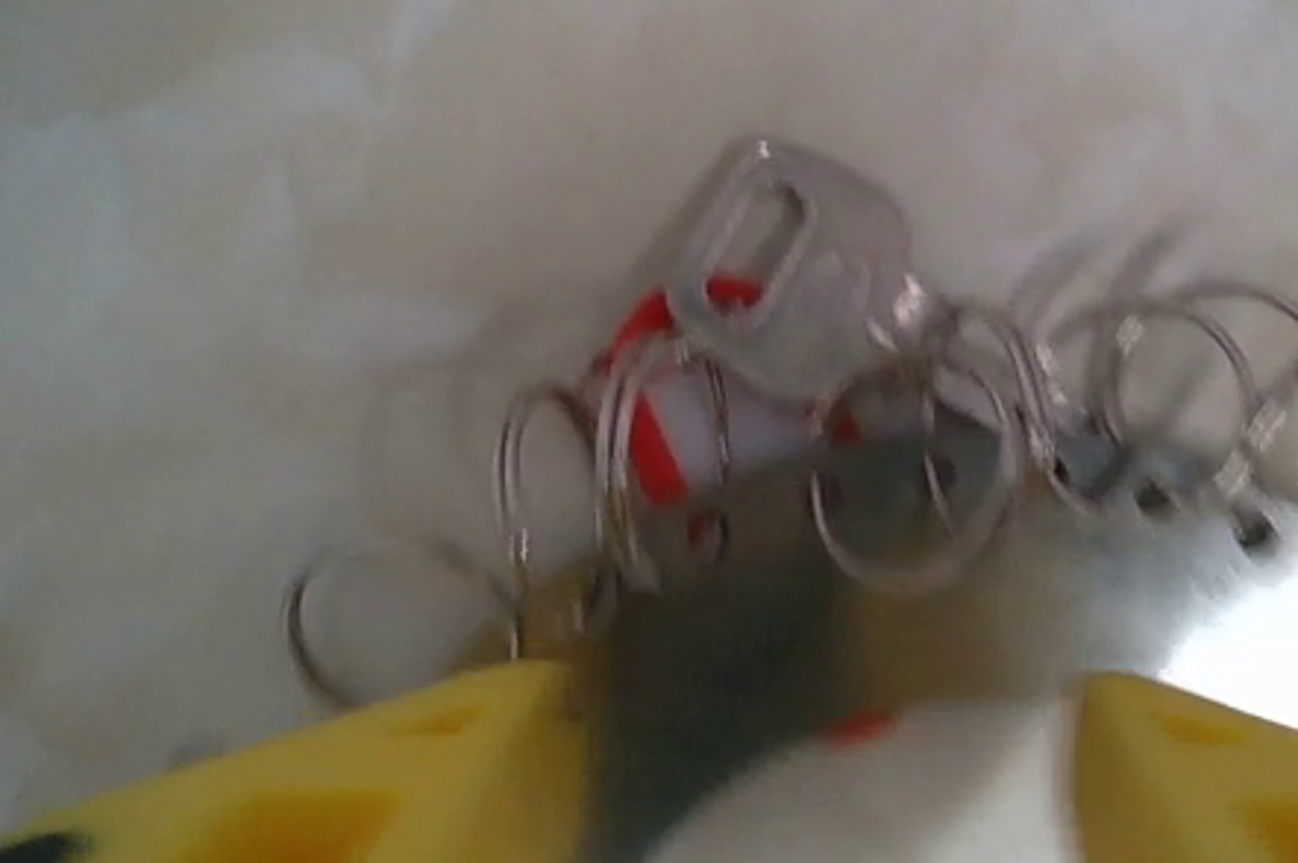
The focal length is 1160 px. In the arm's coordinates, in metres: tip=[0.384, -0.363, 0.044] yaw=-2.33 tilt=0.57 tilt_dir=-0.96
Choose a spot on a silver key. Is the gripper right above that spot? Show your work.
Silver key: pixel (785, 253)
Going straight down, the gripper lands at: (788, 665)
Gap right in the picture: about -0.001 m
Gap up in the picture: about 0.042 m
Picture right, in the arm's axes = (cos(yaw), sin(yaw)) = (cos(-2.33), sin(-2.33)) = (-0.688, -0.725)
Picture up, in the arm's axes = (-sin(yaw), cos(yaw)) = (0.725, -0.688)
Move = gap right * picture right + gap up * picture up = -0.001 * (-0.688, -0.725) + 0.042 * (0.725, -0.688) = (0.031, -0.028) m
Target = tip + move = (0.384, -0.363) + (0.031, -0.028) = (0.415, -0.391) m
Distance to move = sqrt(0.031^2 + (-0.028)^2) = 0.042 m
Lined up (within 0.02 m)? 0.042 >= 0.02, so no
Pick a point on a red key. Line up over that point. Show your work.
Red key: pixel (662, 412)
Going straight down, the gripper lands at: (788, 665)
Gap right in the picture: about -0.013 m
Gap up in the picture: about 0.025 m
Picture right, in the arm's axes = (cos(yaw), sin(yaw)) = (cos(-2.33), sin(-2.33)) = (-0.688, -0.725)
Picture up, in the arm's axes = (-sin(yaw), cos(yaw)) = (0.725, -0.688)
Move = gap right * picture right + gap up * picture up = -0.013 * (-0.688, -0.725) + 0.025 * (0.725, -0.688) = (0.027, -0.008) m
Target = tip + move = (0.384, -0.363) + (0.027, -0.008) = (0.411, -0.371) m
Distance to move = sqrt(0.027^2 + (-0.008)^2) = 0.028 m
Lined up before moving (within 0.02 m)? 0.028 >= 0.02, so no
